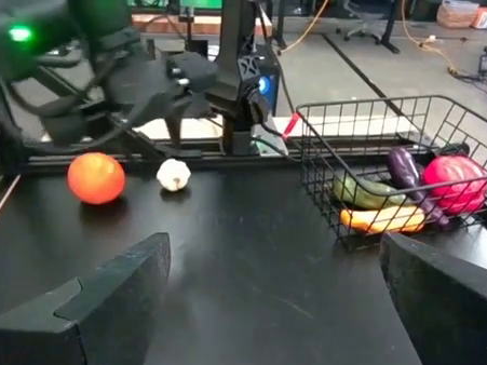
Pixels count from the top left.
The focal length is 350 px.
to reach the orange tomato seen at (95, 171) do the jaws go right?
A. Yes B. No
B.
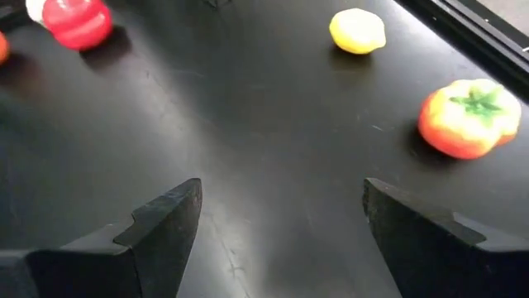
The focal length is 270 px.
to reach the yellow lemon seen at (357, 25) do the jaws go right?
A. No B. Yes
B.
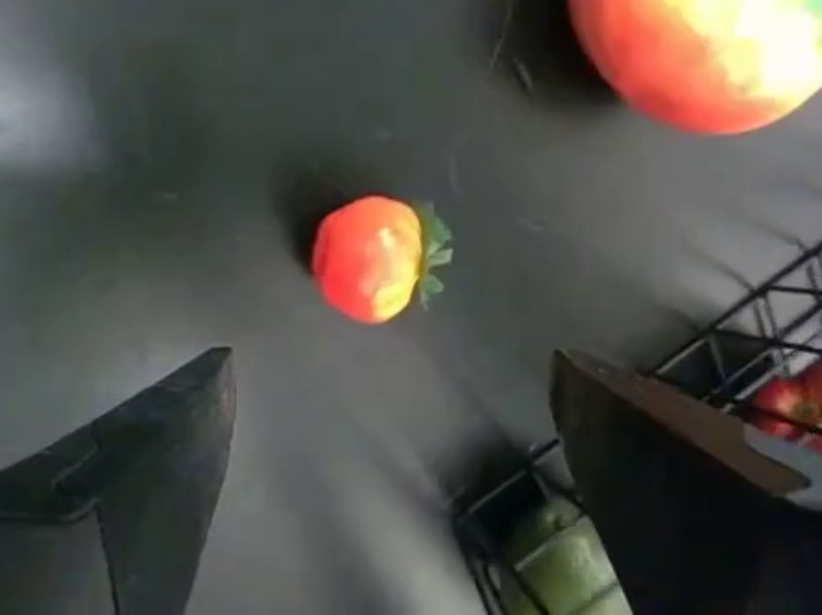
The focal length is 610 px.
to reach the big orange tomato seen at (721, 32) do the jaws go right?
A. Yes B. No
A.
